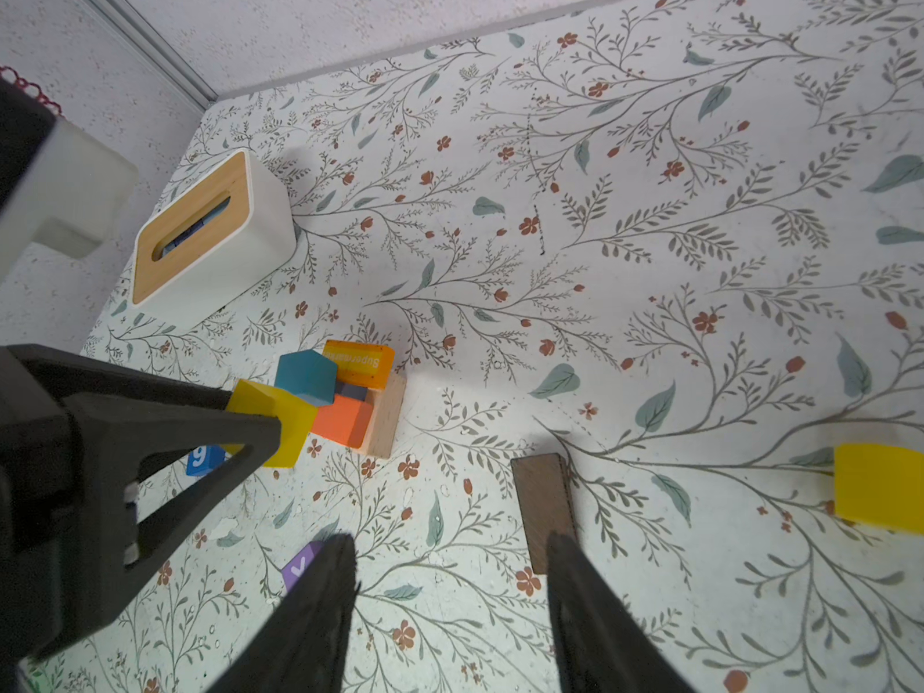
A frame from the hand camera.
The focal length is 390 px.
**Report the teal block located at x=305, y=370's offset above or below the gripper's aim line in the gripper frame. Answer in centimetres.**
5.0 down

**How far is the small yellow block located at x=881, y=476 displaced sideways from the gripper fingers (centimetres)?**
19.0 to the right

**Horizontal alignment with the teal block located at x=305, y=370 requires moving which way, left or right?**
left

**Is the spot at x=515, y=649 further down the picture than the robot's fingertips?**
yes

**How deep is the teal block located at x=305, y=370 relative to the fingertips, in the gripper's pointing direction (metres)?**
0.164

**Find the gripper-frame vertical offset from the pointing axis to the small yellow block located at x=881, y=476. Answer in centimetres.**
4.1 down

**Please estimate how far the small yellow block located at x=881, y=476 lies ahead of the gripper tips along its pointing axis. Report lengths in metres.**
0.062

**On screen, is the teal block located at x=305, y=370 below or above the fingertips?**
above

